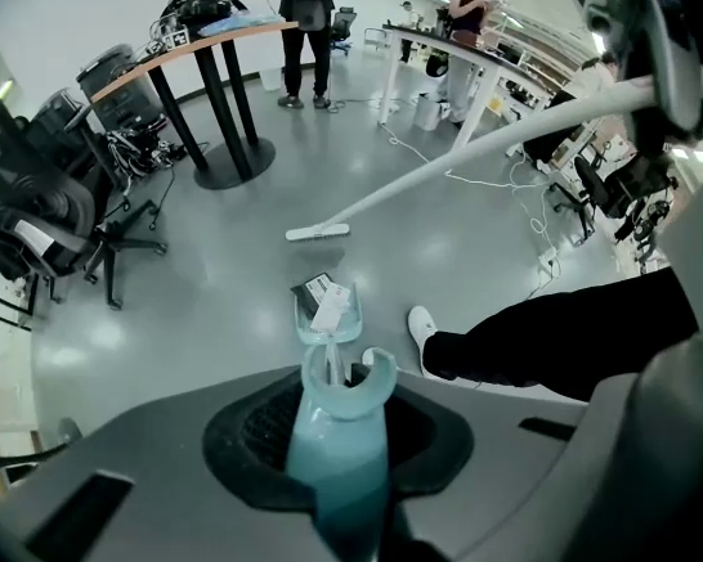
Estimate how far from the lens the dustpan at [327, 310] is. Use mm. 765 mm
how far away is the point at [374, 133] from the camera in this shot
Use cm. 136.3 cm
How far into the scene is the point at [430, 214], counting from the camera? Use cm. 106.0 cm
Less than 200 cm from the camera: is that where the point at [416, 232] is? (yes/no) yes
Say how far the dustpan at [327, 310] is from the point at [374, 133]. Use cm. 149.6 cm
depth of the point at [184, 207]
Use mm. 917 mm
